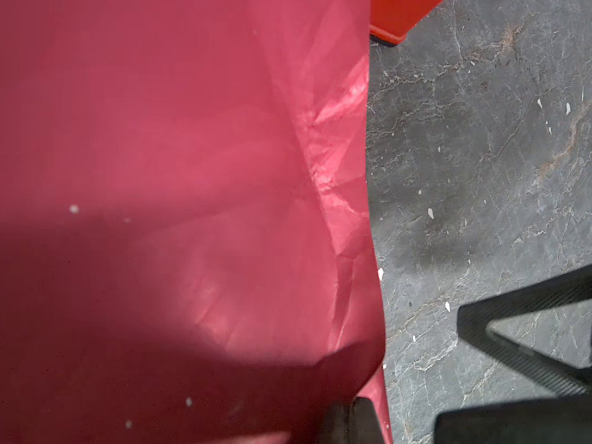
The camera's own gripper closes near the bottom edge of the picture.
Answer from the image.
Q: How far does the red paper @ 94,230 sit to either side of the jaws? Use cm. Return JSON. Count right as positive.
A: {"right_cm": -4.1}
